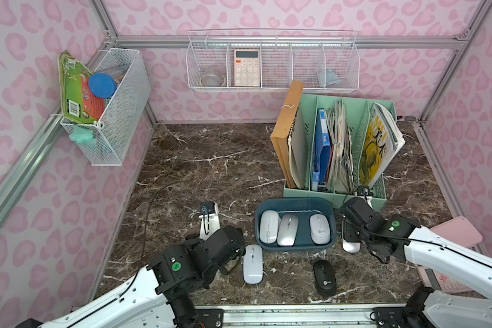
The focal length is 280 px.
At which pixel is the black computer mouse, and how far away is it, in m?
(325, 280), 0.797 m
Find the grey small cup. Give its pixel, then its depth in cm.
(332, 78), 102.2 cm
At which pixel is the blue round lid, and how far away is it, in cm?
(102, 85), 76.1 cm
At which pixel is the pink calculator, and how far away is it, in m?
(247, 67), 0.959 m
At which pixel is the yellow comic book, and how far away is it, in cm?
(384, 138), 85.4 cm
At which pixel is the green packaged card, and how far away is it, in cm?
(79, 103), 70.6 cm
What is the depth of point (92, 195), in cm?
88.4
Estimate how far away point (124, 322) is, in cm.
47.2
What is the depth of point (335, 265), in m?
0.844
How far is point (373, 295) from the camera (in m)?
0.795
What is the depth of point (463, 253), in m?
0.495
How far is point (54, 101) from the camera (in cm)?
65.9
